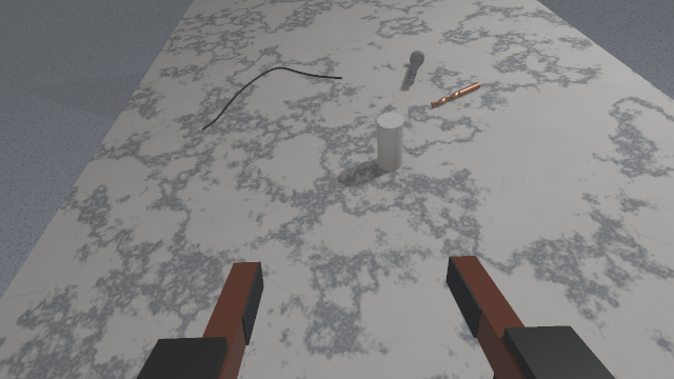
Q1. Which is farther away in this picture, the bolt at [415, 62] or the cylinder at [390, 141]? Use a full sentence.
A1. Between the cylinder at [390, 141] and the bolt at [415, 62], the one that lies farther from the camera is the bolt.

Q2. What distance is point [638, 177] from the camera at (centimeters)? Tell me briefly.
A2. The range from the camera to point [638, 177] is 35 cm.

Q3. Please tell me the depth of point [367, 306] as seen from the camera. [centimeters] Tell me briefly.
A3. Along the camera's viewing axis, point [367, 306] is 29 cm out.

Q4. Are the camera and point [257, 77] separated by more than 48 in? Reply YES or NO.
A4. NO

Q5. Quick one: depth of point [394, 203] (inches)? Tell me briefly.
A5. The z-distance from the camera to point [394, 203] is 14 in.

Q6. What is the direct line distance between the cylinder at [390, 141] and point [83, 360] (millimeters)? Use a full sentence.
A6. The distance separating the cylinder at [390, 141] and point [83, 360] is roughly 340 mm.

